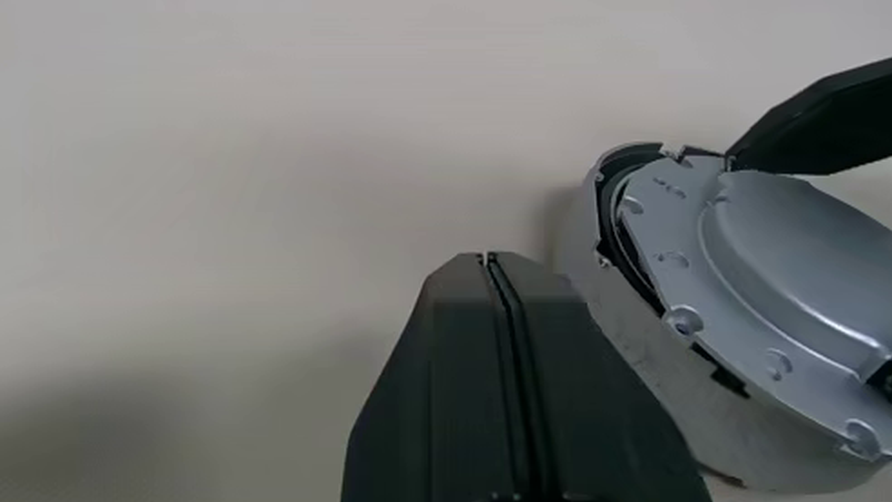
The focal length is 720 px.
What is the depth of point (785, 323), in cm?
14.4
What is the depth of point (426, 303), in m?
0.08
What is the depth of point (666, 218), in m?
0.16
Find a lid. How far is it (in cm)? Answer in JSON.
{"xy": [865, 115], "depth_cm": 18.1}
